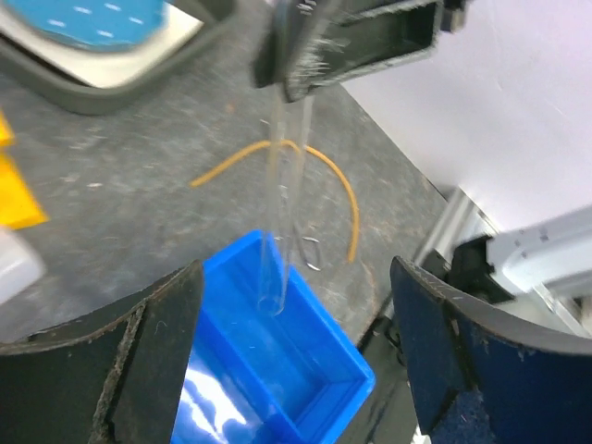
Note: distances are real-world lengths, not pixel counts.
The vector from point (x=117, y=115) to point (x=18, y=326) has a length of 263 mm.
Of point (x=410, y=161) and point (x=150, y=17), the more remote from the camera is point (x=410, y=161).
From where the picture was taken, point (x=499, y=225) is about 759 mm away.
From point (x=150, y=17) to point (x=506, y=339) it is 550 mm.
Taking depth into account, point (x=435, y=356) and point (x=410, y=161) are 660 mm apart.
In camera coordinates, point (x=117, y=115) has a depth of 449 mm.
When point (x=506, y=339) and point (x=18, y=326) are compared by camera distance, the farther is point (x=18, y=326).
